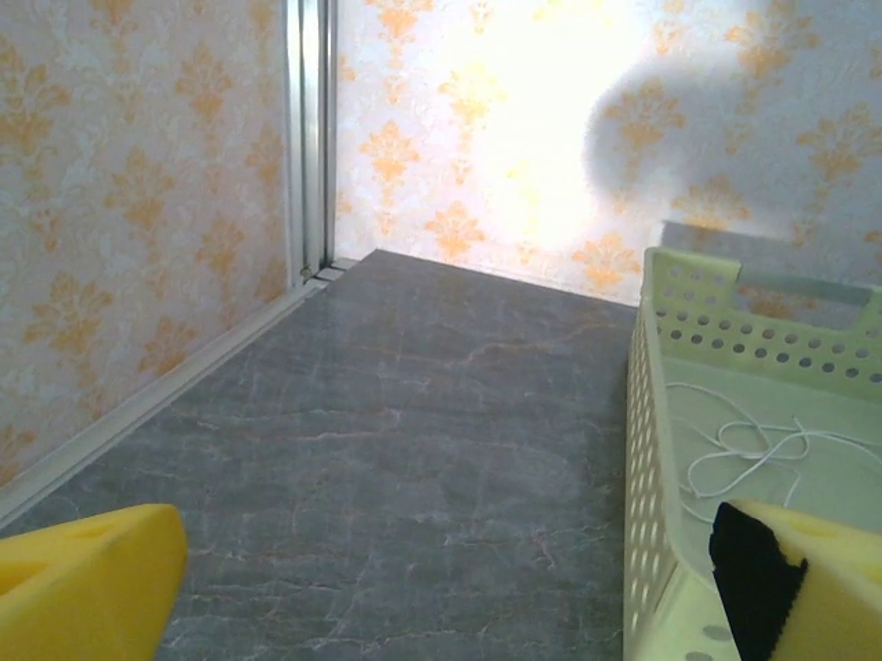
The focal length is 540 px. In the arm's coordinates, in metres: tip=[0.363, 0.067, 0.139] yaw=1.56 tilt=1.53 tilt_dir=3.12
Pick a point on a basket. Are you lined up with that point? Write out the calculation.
Basket: at (786, 371)
Where the gripper would land, going straight down: below the image
Gap right in the image ≈ 0.262 m
Gap up in the image ≈ 0.265 m
Image right, in the arm's axes = (cos(yaw), sin(yaw)) = (cos(1.56), sin(1.56)) = (0.011, 1.000)
Image up, in the arm's axes = (-sin(yaw), cos(yaw)) = (-1.000, 0.011)
Move = gap right × image right + gap up × image up = 0.262 × (0.011, 1.000) + 0.265 × (-1.000, 0.011) = (-0.262, 0.265) m
Target = tip + move = (0.363, 0.067) + (-0.262, 0.265) = (0.101, 0.332) m
Distance to move = √((-0.262)² + 0.265²) = 0.373 m
Lined up (within 0.02 m)? 0.373 ≥ 0.02, so no
